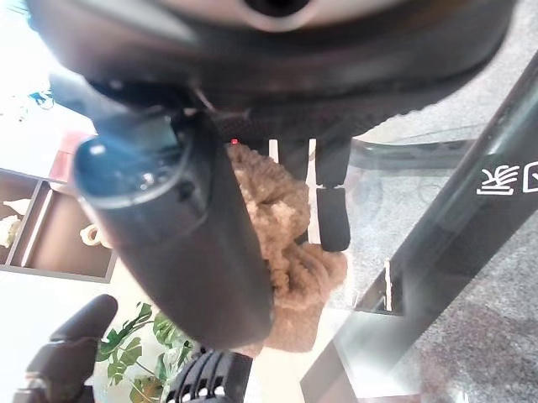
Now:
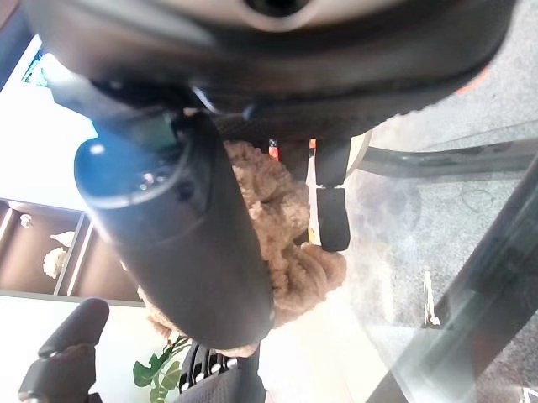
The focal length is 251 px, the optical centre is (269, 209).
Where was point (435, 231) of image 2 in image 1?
[392, 221]
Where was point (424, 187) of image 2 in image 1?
[387, 179]
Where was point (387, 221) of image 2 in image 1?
[351, 209]
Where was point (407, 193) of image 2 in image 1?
[371, 184]
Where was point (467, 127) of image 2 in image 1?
[431, 124]
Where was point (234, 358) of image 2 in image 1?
hidden
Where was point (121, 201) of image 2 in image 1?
moved
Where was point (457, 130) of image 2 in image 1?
[422, 127]
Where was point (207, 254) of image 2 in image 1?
on the gripper
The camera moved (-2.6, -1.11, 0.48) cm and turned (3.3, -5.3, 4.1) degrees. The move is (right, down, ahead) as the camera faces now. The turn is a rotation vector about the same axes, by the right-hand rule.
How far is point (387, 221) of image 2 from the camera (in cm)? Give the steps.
In image 1: (351, 209)
Lens distortion: small
With the camera's turn undone = (351, 209) rotated by (-3.3, 5.3, -4.1) degrees = (378, 217)
Disparity in x = 378 - 387 = -9 px, too small to triangulate
Estimated depth ~ 78.5 cm
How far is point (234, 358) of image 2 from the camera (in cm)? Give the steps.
In image 1: hidden, so can't triangulate
Estimated depth ~ 16.8 cm
